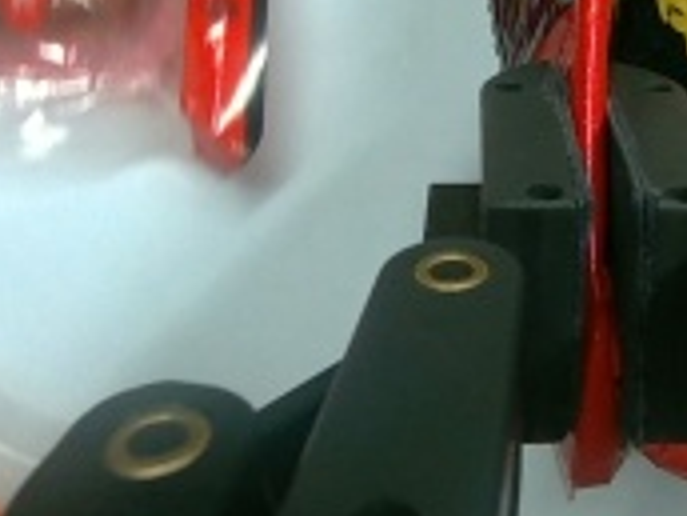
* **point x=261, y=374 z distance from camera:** 15.4 cm
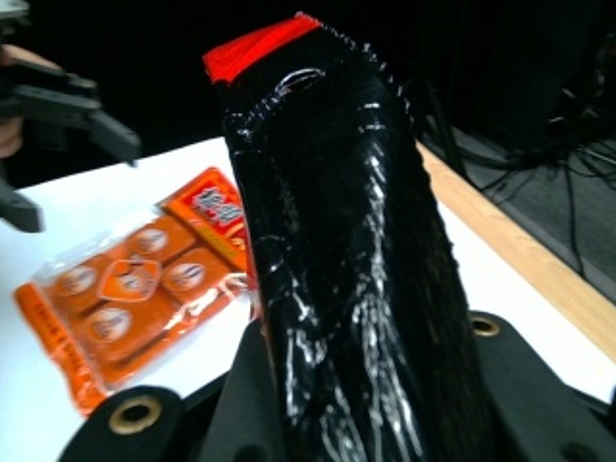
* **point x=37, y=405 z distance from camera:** 34.7 cm
